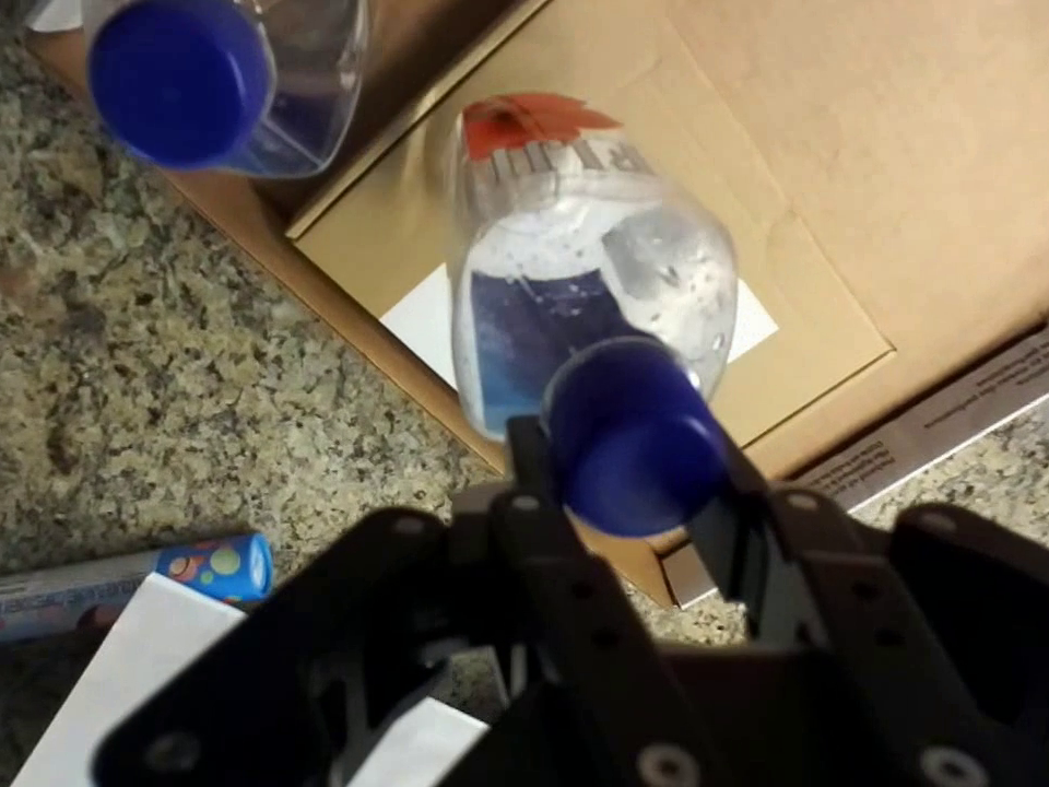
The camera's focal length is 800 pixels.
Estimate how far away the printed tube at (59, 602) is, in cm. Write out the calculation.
Actual size ≈ 3.4 cm
Edge pixels: (54, 569), (64, 632)
Size in the image = √((64 − 54)² + (632 − 569)²) = 64 px
Depth = focal length × actual size ÷ size in the image = 800 × 3.4 ÷ 64 = 42.5 cm
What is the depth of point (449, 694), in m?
0.53
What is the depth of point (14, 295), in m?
0.36
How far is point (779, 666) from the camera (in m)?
0.09
